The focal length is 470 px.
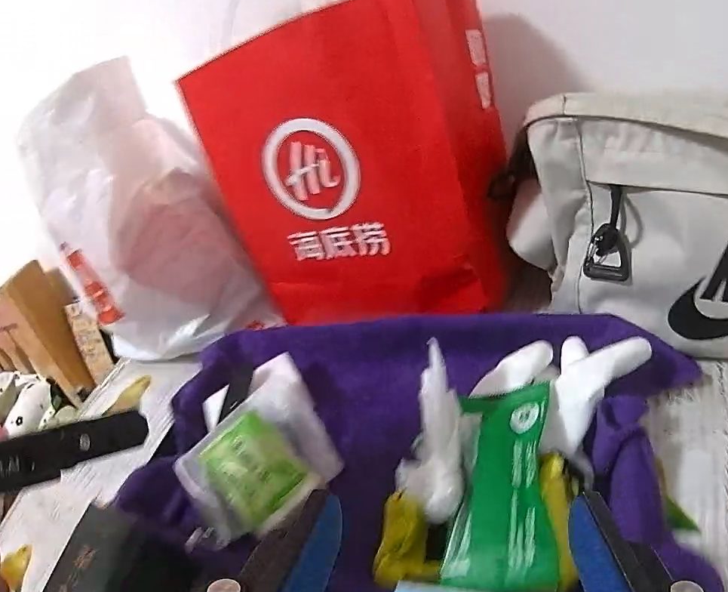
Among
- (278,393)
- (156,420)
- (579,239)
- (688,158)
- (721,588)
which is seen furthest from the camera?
(156,420)

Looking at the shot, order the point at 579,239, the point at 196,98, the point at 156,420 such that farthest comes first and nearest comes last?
the point at 156,420, the point at 196,98, the point at 579,239

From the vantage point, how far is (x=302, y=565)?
81mm

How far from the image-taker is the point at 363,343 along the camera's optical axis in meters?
0.368

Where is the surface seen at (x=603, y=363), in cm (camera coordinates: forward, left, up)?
(22.9, -13.1, -3.4)

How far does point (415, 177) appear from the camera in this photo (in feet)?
1.046

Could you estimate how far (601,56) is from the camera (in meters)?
0.318

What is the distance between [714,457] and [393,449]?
207 millimetres

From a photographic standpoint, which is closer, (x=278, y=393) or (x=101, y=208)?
(x=278, y=393)

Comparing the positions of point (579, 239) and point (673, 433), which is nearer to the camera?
point (673, 433)

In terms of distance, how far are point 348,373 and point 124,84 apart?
35.1cm

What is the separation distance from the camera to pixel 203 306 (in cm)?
45.7

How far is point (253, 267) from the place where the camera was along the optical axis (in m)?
0.486

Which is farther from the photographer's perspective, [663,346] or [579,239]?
[579,239]

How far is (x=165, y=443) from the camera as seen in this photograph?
0.336 meters

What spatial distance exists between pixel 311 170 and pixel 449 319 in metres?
0.157

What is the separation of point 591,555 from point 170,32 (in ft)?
2.023

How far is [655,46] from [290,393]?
40.2 cm

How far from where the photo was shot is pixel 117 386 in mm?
519

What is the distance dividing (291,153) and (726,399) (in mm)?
363

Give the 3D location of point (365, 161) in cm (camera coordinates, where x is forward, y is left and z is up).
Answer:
(32.7, 0.2, 9.7)

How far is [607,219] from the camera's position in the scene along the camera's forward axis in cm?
27.3

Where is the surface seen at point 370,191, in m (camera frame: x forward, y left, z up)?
(0.339, -0.003, 0.077)
